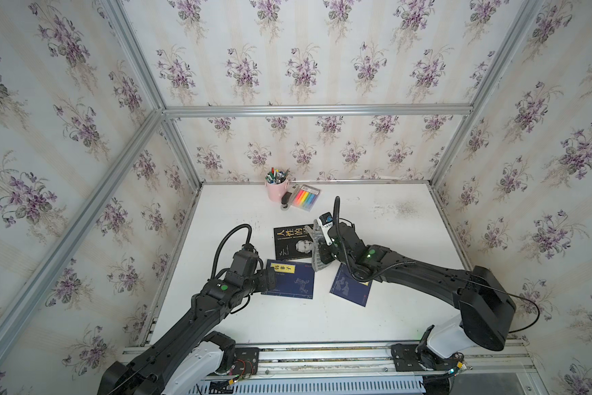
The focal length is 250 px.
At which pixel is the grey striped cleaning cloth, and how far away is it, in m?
(314, 232), 0.836 m
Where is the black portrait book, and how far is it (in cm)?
(290, 242), 100.8 cm
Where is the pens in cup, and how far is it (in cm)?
(276, 176), 112.4 cm
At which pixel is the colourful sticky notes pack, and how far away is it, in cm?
(305, 199), 115.8 cm
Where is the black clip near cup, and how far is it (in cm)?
(285, 198), 111.8 cm
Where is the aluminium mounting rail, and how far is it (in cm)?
(311, 361), 76.3 cm
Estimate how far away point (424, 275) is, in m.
0.512
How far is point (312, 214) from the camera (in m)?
1.134
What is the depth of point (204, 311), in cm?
52.3
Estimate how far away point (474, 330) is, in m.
0.457
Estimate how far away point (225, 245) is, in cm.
62.8
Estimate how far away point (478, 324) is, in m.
0.440
